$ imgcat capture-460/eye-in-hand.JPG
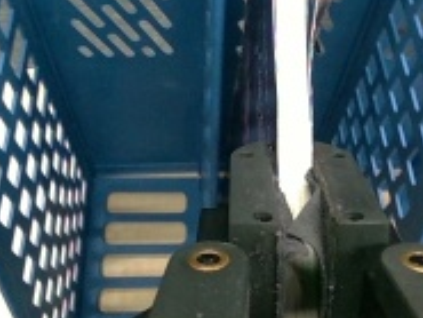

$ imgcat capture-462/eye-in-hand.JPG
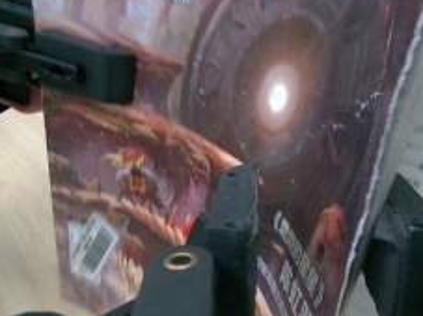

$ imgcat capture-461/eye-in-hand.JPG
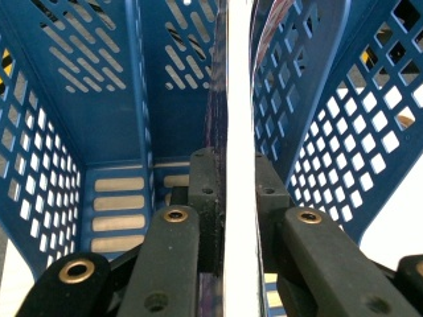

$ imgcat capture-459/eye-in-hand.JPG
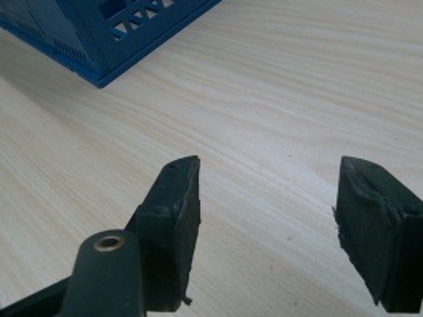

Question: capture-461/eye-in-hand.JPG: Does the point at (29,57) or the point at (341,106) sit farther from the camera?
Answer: The point at (341,106) is more distant.

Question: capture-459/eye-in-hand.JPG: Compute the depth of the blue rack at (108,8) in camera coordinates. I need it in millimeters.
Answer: Approximately 279 millimetres.

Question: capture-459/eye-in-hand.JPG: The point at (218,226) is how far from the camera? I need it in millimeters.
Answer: 180 millimetres or so.

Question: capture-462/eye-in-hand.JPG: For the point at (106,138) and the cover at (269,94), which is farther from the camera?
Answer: The point at (106,138) is the farther one.

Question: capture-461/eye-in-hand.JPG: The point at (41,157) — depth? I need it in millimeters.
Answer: That's 213 millimetres.

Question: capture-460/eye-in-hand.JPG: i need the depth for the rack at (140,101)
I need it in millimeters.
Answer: Roughly 308 millimetres.

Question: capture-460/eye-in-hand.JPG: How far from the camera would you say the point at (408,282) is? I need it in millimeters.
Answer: 66 millimetres from the camera.

